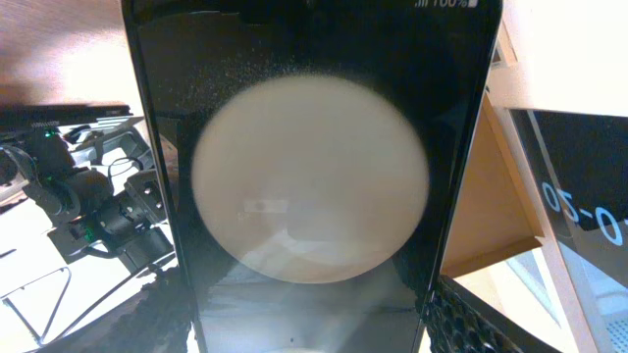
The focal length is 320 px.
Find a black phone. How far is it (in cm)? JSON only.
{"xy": [406, 49], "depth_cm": 6.6}
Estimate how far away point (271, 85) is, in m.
0.067
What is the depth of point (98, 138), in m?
0.585
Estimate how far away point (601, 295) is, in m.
0.863
